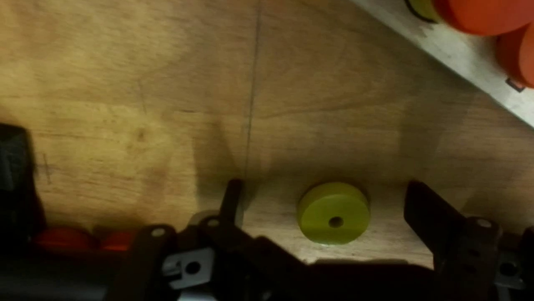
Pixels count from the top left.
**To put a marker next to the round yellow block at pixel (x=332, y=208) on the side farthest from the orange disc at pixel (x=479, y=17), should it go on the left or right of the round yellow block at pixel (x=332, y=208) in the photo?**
left

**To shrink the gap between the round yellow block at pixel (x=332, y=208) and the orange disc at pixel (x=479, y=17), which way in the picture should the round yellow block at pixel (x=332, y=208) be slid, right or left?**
right

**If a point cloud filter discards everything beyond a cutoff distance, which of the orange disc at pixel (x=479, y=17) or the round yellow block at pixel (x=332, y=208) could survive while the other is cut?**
the orange disc

